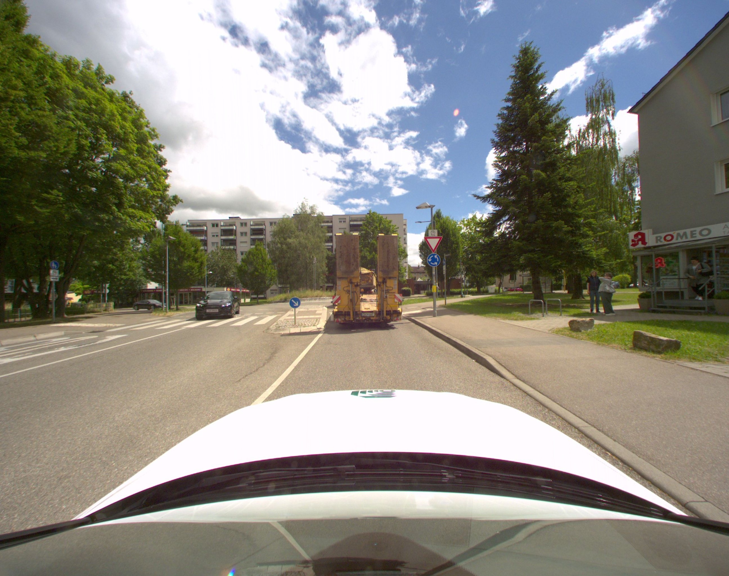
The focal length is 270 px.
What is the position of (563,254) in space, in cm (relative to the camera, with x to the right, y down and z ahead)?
(1073, -172, 1508)

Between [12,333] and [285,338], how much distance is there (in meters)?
10.3

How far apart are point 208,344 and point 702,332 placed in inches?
495

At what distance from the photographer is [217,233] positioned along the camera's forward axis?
77.9 metres

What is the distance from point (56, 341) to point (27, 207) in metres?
6.50

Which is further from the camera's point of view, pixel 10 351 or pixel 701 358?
pixel 10 351

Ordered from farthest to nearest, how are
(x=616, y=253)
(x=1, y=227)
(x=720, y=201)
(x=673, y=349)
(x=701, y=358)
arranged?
(x=616, y=253) → (x=1, y=227) → (x=720, y=201) → (x=673, y=349) → (x=701, y=358)

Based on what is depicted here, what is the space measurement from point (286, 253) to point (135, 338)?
46.2m

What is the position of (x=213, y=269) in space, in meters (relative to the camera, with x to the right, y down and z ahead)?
(-38.83, -4.13, 67.77)

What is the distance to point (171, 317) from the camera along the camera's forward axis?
17.3 metres

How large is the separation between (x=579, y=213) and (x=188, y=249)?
88.6ft

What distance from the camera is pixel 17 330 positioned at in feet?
34.8

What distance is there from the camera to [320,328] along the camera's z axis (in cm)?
1018

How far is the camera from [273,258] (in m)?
56.5

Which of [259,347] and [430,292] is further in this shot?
[430,292]

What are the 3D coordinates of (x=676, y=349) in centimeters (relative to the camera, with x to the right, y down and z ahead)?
(579, 117, 514)

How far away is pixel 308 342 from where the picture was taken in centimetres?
790

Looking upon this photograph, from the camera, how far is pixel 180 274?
22144 mm

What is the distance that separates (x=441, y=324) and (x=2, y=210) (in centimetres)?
1772

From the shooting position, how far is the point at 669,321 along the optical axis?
27.5ft

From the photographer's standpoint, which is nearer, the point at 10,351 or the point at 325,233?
the point at 10,351

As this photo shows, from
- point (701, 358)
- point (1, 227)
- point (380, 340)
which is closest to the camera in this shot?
point (701, 358)

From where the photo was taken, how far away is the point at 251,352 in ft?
22.4
